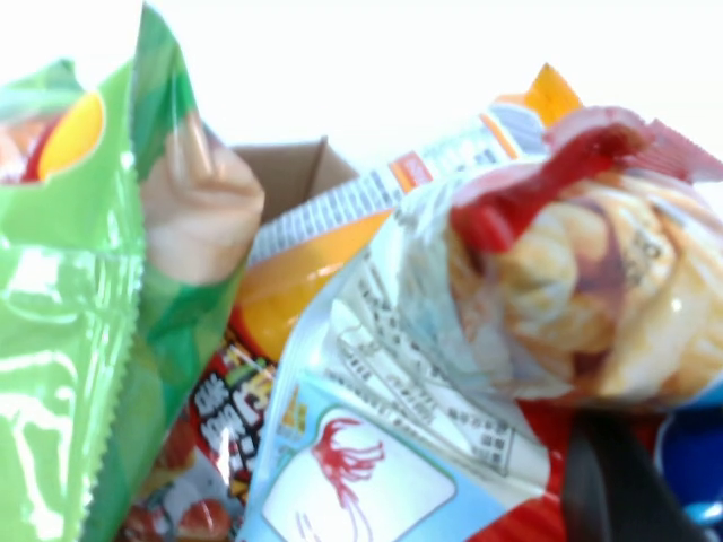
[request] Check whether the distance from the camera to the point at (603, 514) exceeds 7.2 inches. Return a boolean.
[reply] false
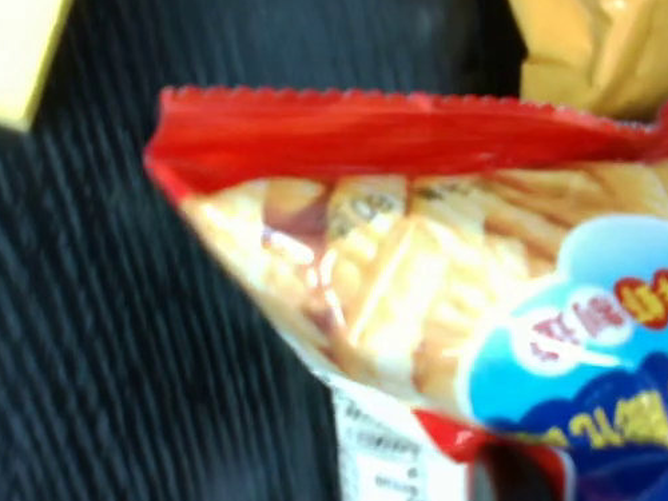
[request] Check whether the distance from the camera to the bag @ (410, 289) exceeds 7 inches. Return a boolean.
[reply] false
